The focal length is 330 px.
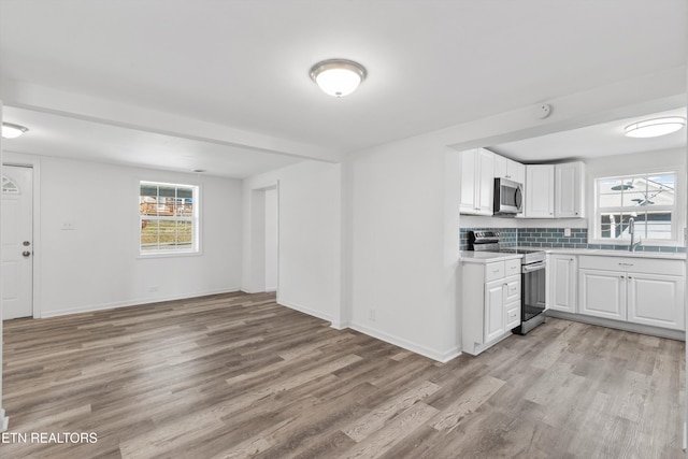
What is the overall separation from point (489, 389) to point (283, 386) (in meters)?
1.67

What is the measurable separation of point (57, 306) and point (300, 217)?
3725 millimetres

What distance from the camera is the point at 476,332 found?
3270 mm

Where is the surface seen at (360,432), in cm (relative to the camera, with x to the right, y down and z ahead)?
(11, 130, 209)

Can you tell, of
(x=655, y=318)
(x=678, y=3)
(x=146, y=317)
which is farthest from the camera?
(x=146, y=317)

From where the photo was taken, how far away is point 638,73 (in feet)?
6.63

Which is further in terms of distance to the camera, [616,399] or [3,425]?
[616,399]

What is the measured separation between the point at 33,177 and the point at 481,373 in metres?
6.17

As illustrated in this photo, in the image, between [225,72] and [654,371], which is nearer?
[225,72]

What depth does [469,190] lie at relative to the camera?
12.3 feet

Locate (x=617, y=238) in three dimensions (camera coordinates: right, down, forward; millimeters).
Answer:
(3945, 124, 4699)

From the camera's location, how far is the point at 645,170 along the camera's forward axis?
4422mm

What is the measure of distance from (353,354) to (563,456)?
187 centimetres

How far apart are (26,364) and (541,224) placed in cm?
673

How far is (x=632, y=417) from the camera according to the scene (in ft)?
7.39

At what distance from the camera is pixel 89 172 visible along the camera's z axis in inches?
196

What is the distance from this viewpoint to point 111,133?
349 centimetres

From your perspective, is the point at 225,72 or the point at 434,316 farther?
the point at 434,316

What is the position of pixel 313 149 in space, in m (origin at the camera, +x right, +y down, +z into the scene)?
(-0.36, -0.94, 3.86)

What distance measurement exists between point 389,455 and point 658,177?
202 inches

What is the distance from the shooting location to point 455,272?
337cm

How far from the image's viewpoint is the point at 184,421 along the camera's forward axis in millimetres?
2191

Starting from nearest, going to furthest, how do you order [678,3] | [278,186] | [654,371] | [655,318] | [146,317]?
1. [678,3]
2. [654,371]
3. [655,318]
4. [146,317]
5. [278,186]
